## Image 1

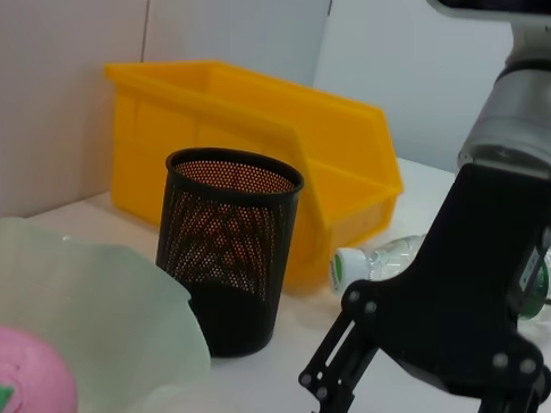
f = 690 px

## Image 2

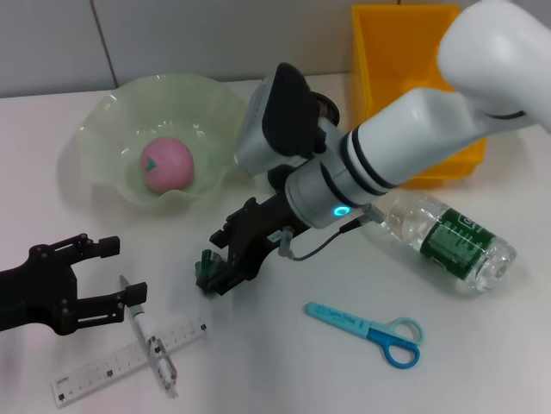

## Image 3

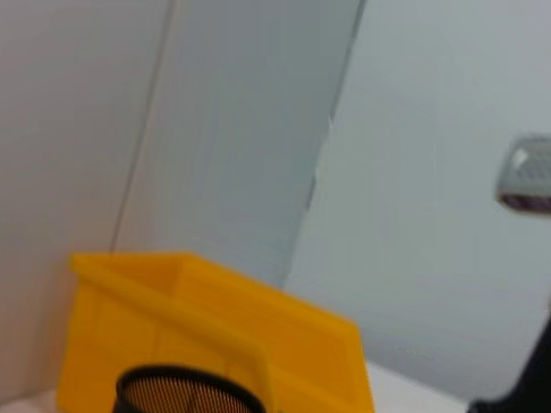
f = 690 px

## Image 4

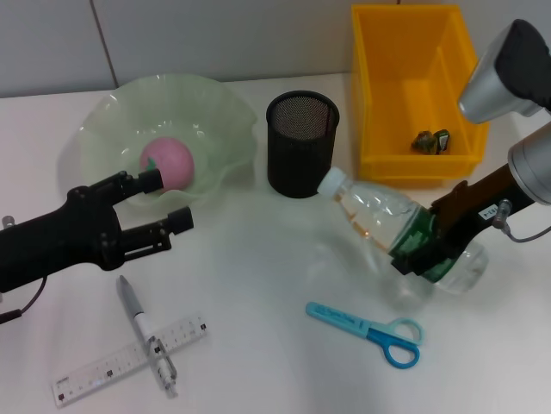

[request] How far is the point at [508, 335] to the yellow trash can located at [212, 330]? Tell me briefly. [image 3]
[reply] 55.9 centimeters
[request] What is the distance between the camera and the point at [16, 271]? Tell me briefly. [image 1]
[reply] 39.4 centimeters from the camera.
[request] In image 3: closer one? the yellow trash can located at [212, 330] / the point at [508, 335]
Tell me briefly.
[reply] The yellow trash can located at [212, 330] sits closer.
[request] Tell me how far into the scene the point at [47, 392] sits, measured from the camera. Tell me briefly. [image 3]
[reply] Roughly 56.9 centimeters.
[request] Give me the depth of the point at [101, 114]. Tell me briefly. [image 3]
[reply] Its depth is about 52.8 centimeters.
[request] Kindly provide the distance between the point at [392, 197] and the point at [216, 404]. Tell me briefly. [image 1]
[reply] 25.5 centimeters
